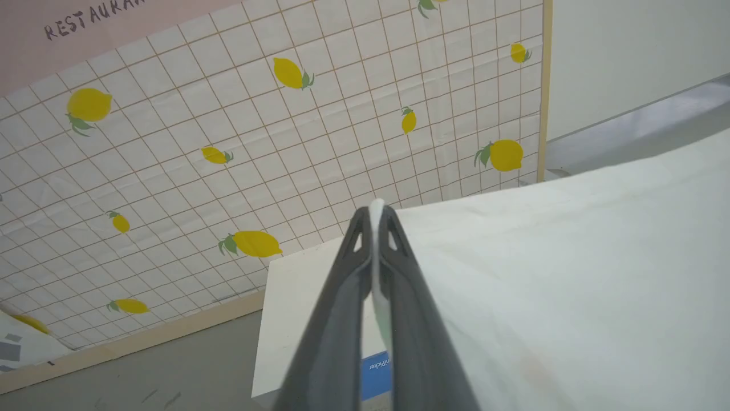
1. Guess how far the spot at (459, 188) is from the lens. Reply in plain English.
About 65.3cm.
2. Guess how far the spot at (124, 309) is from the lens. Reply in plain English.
About 64.1cm.
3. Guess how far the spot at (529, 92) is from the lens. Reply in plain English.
About 56.5cm.
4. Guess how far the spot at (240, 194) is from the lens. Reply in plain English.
About 55.5cm.
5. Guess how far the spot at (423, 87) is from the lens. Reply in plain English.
About 52.0cm.
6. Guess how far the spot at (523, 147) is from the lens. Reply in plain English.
About 62.9cm.
